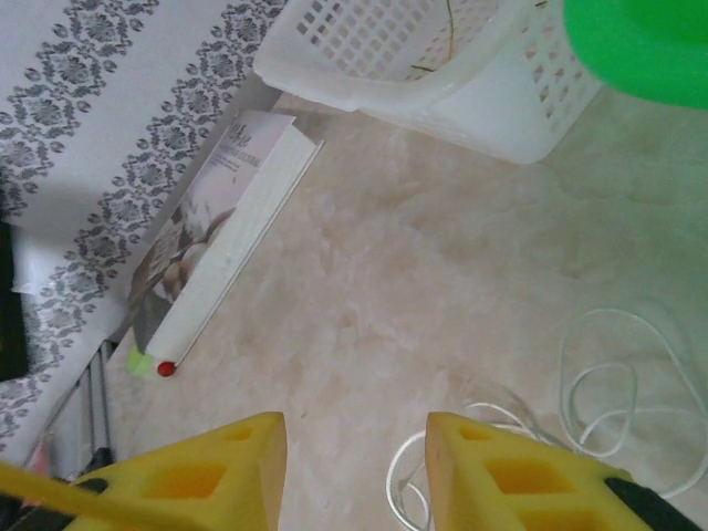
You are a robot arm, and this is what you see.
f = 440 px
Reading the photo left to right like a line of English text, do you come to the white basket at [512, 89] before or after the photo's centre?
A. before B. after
B
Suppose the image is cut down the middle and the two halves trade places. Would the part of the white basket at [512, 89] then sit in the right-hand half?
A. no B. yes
A
